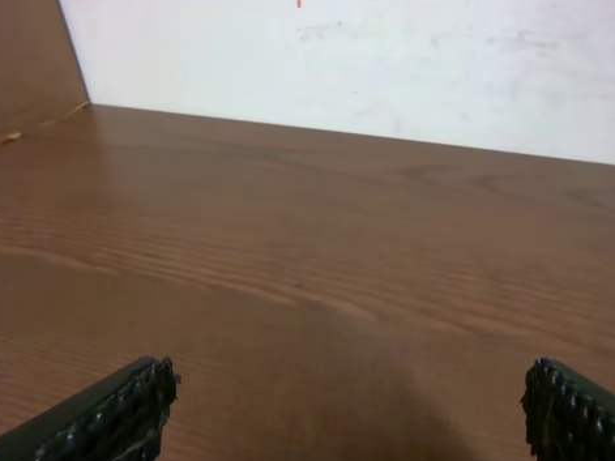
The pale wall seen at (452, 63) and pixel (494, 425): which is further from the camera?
The more distant is the pale wall seen at (452, 63).
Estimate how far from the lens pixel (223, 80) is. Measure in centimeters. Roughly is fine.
It's roughly 63cm from the lens.
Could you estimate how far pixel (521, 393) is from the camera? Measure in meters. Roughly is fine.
Close to 0.26m.
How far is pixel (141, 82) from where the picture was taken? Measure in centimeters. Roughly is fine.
The depth is 67cm.
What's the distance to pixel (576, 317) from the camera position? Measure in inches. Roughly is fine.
The camera is 12in from pixel (576, 317).
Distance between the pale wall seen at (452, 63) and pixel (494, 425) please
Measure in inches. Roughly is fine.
It comes to 17in.
